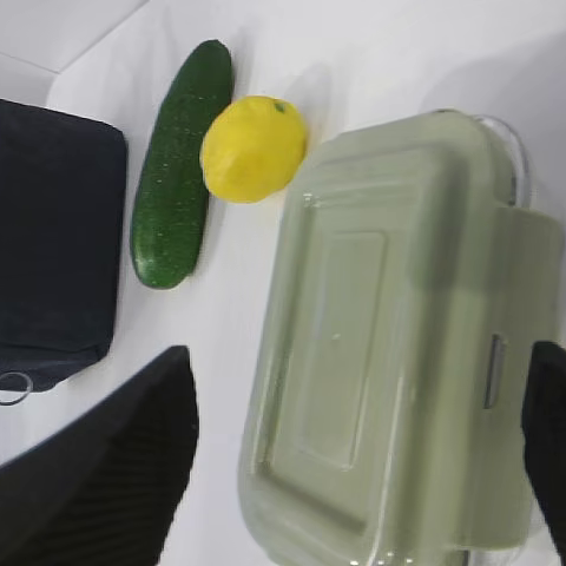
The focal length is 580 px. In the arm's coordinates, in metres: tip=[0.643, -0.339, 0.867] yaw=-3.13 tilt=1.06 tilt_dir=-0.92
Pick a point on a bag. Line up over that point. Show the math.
Bag: pixel (41, 248)
Spot straight below the gripper: (442, 394)
Offset right in the picture ≈ -0.379 m
Offset up in the picture ≈ 0.149 m
Picture right, in the arm's axes = (cos(yaw), sin(yaw)) = (cos(-3.13), sin(-3.13)) = (-1.000, -0.012)
Picture up, in the arm's axes = (-sin(yaw), cos(yaw)) = (0.012, -1.000)
Move = offset right · picture right + offset up · picture up = -0.379 · (-1.000, -0.012) + 0.149 · (0.012, -1.000) = (0.381, -0.144) m
Goal = tip + move = (0.643, -0.339) + (0.381, -0.144) = (1.024, -0.483) m
Length of the move = √(0.381² + (-0.144)²) = 0.407 m
Lined up before the move (within 0.02 m)? 0.407 ≥ 0.02, so no
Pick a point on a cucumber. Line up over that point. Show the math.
Cucumber: pixel (181, 182)
Spot straight below the gripper: (442, 394)
Offset right in the picture ≈ -0.226 m
Offset up in the picture ≈ 0.159 m
Picture right, in the arm's axes = (cos(yaw), sin(yaw)) = (cos(-3.13), sin(-3.13)) = (-1.000, -0.012)
Picture up, in the arm's axes = (-sin(yaw), cos(yaw)) = (0.012, -1.000)
Move = offset right · picture right + offset up · picture up = -0.226 · (-1.000, -0.012) + 0.159 · (0.012, -1.000) = (0.228, -0.156) m
Goal = tip + move = (0.643, -0.339) + (0.228, -0.156) = (0.871, -0.495) m
Length of the move = √(0.228² + (-0.156)²) = 0.276 m
Lined up before the move (within 0.02 m)? 0.276 ≥ 0.02, so no
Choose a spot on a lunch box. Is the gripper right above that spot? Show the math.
Lunch box: pixel (395, 296)
Spot straight below the gripper: (442, 394)
Offset right in the picture ≈ -0.012 m
Offset up in the picture ≈ 0.027 m
Picture right, in the arm's axes = (cos(yaw), sin(yaw)) = (cos(-3.13), sin(-3.13)) = (-1.000, -0.012)
Picture up, in the arm's axes = (-sin(yaw), cos(yaw)) = (0.012, -1.000)
Move = offset right · picture right + offset up · picture up = -0.012 · (-1.000, -0.012) + 0.027 · (0.012, -1.000) = (0.012, -0.027) m
Goal = tip + move = (0.643, -0.339) + (0.012, -0.027) = (0.655, -0.366) m
Length of the move = √(0.012² + (-0.027)²) = 0.030 m
Lined up (within 0.02 m)? 0.030 ≥ 0.02, so no
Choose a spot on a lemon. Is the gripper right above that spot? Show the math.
Lemon: pixel (255, 146)
Spot straight below the gripper: (442, 394)
Offset right in the picture ≈ -0.126 m
Offset up in the picture ≈ 0.135 m
Picture right, in the arm's axes = (cos(yaw), sin(yaw)) = (cos(-3.13), sin(-3.13)) = (-1.000, -0.012)
Picture up, in the arm's axes = (-sin(yaw), cos(yaw)) = (0.012, -1.000)
Move = offset right · picture right + offset up · picture up = -0.126 · (-1.000, -0.012) + 0.135 · (0.012, -1.000) = (0.128, -0.133) m
Goal = tip + move = (0.643, -0.339) + (0.128, -0.133) = (0.771, -0.472) m
Length of the move = √(0.128² + (-0.133)²) = 0.185 m
Lined up (within 0.02 m)? 0.185 ≥ 0.02, so no
